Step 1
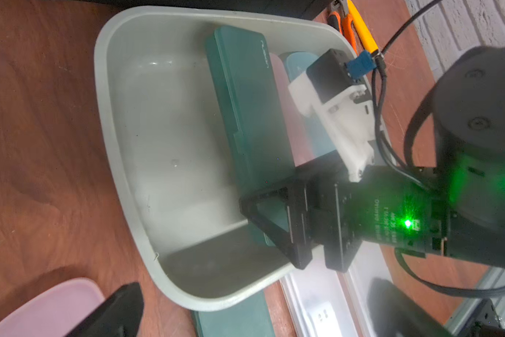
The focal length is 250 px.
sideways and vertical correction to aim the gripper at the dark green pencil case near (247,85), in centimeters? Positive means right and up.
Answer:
(-1.1, 3.2)
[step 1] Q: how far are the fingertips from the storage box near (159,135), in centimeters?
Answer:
20.1
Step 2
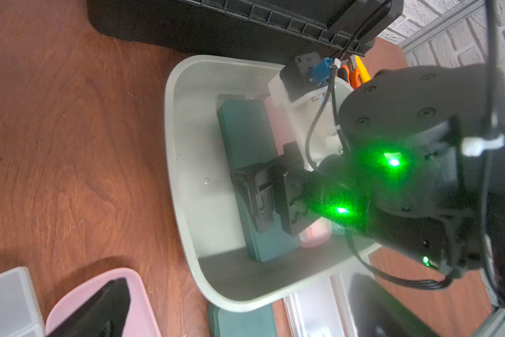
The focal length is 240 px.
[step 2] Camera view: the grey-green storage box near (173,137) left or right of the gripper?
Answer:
left
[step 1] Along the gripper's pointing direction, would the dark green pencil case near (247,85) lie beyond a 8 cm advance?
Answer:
yes
